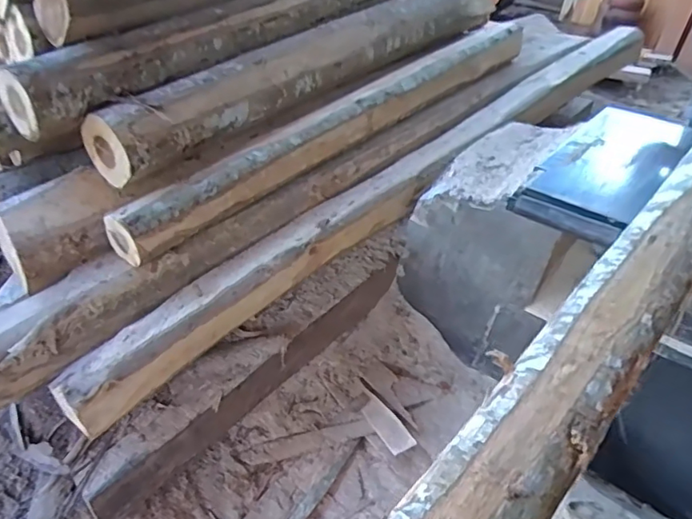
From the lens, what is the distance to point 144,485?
129.6 centimetres

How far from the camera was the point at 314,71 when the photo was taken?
5.741 feet

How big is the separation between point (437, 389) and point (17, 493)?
133.5 cm

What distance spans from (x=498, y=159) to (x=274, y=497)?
1.253 metres

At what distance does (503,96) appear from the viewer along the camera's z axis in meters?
2.317

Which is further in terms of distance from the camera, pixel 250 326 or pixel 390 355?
pixel 390 355

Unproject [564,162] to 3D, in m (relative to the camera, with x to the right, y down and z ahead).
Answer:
(0.570, -0.260, 1.589)

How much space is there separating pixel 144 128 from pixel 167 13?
366 millimetres

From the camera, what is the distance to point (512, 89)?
234.3 centimetres

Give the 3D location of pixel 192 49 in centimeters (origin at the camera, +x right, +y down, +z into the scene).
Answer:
(-43.9, -59.3, 145.2)

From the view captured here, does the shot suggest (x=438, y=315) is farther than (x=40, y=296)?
Yes

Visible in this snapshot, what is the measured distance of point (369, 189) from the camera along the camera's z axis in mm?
1765

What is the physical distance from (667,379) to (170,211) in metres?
1.606

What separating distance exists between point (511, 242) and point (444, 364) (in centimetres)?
53.9

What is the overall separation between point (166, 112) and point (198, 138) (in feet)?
0.433

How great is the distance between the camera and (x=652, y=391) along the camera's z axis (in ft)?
6.134

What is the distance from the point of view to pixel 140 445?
4.221 ft

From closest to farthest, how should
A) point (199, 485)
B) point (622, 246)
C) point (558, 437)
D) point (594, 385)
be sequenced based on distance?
point (558, 437), point (594, 385), point (622, 246), point (199, 485)

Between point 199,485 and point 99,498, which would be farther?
point 199,485

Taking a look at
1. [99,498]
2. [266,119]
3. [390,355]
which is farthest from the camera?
[390,355]

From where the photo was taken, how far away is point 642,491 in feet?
6.111

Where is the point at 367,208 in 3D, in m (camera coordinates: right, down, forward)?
(0.053, -0.161, 1.732)

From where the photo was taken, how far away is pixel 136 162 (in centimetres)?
129.7
